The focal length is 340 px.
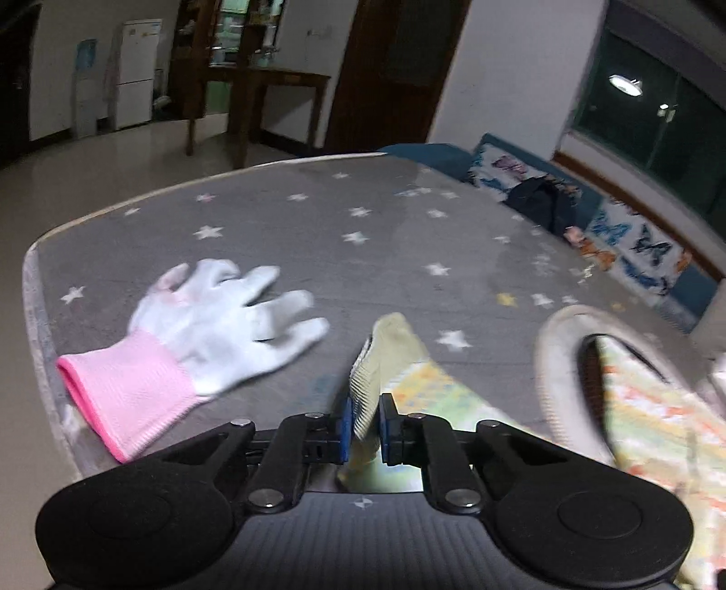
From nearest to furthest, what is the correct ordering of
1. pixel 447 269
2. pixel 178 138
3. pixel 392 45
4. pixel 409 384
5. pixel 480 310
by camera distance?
pixel 409 384
pixel 480 310
pixel 447 269
pixel 392 45
pixel 178 138

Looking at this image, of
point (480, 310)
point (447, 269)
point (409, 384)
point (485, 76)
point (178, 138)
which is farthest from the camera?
point (178, 138)

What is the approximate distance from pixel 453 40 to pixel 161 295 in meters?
2.271

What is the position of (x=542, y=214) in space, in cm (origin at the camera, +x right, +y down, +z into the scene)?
(74.7, -44.3, 123.8)

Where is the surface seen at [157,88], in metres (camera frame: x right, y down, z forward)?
(-2.682, -2.982, 2.962)

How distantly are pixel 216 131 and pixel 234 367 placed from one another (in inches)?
150.50

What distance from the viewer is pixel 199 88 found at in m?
2.699

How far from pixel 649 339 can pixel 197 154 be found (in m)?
3.042

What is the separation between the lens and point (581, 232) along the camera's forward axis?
1.468 metres

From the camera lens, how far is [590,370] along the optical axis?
274 millimetres

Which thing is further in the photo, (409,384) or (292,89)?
(292,89)

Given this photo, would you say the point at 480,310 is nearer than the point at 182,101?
Yes

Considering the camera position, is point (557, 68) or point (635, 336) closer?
point (635, 336)

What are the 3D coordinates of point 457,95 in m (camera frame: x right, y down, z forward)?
(0.569, -1.383, 1.705)

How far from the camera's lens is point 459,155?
5.082 feet

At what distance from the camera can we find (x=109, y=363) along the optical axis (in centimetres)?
14.2

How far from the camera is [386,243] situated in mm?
347

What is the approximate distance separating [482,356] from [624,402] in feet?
0.542

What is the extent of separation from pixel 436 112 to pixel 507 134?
482 mm

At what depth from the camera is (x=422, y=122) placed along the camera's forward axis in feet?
6.527

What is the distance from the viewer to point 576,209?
1.476 metres

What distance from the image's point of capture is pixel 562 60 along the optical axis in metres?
1.227

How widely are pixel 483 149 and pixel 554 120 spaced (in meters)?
0.494
